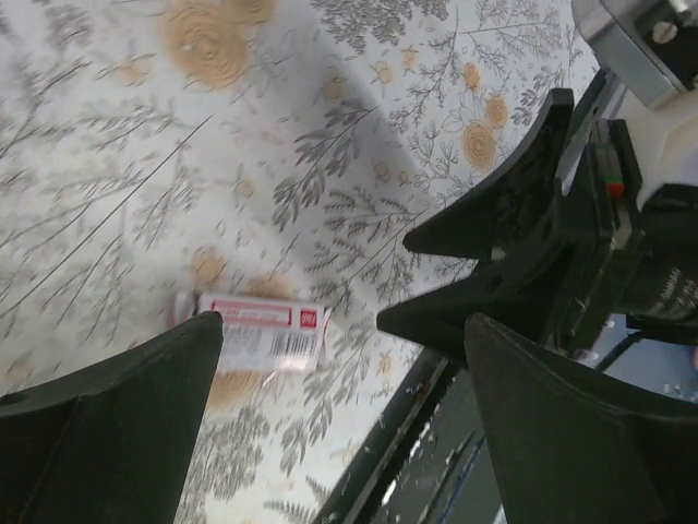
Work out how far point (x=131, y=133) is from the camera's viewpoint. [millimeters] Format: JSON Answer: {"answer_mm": 202}
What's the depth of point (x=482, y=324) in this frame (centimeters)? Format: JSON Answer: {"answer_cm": 13.3}
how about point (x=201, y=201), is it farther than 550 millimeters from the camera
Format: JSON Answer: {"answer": false}
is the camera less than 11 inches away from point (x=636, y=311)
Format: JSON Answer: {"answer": true}
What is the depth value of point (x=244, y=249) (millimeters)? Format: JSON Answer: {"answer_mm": 234}
